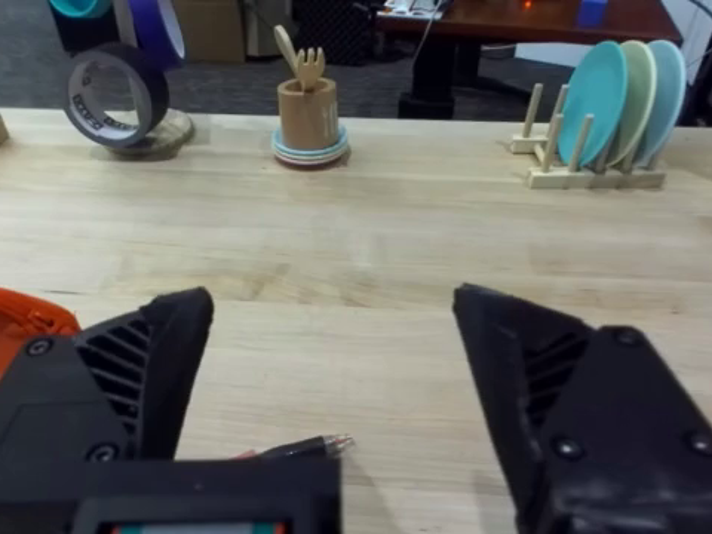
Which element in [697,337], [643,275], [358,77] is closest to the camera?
[697,337]

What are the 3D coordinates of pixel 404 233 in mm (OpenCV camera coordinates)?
(41, -29, 468)

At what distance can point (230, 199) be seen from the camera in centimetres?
50.3

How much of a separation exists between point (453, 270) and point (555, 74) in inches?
111.61

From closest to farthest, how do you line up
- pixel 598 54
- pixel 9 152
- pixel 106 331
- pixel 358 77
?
pixel 106 331
pixel 598 54
pixel 9 152
pixel 358 77

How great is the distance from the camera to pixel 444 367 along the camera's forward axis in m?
0.36

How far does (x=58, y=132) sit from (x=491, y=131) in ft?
1.61

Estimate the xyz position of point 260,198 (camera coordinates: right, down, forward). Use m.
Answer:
(-0.090, -0.065, 0.506)

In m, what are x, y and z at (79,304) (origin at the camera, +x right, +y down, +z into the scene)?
(-0.206, 0.028, 0.395)

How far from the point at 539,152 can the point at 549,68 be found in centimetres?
271.2

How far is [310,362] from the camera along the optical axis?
36.0 cm

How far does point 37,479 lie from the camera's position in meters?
0.10

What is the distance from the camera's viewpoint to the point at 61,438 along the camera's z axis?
0.359 feet

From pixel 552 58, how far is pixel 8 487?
3341mm

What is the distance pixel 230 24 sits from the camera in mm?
2960

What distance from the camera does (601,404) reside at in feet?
0.39

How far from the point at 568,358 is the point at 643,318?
0.972 ft

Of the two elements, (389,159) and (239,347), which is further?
(389,159)

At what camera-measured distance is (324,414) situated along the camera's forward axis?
0.33 meters

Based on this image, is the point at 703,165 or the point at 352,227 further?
the point at 703,165

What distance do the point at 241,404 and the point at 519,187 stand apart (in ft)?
1.11

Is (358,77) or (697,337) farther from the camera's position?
(358,77)

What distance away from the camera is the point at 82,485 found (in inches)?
3.79
